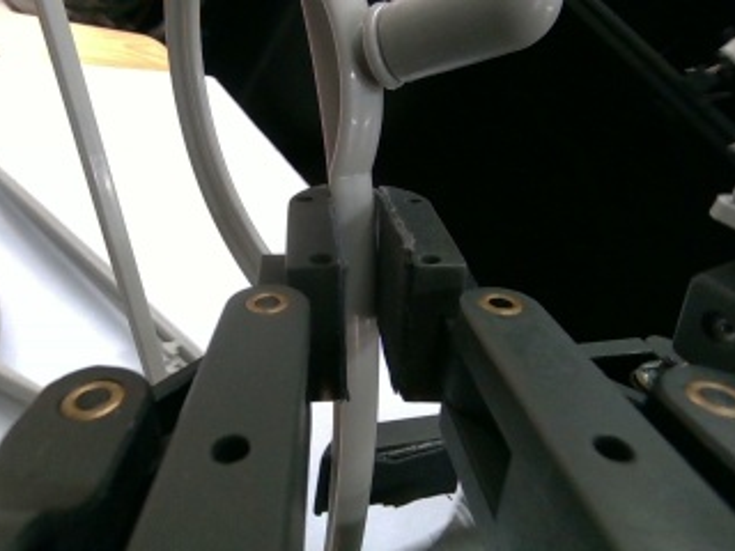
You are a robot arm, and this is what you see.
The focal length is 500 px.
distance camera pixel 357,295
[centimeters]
10.7 cm
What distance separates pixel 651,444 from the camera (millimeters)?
54 mm
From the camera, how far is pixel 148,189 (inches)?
15.2 in
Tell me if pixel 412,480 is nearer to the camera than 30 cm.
yes
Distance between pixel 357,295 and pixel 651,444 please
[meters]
0.063 m
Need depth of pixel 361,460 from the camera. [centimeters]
11.1 cm
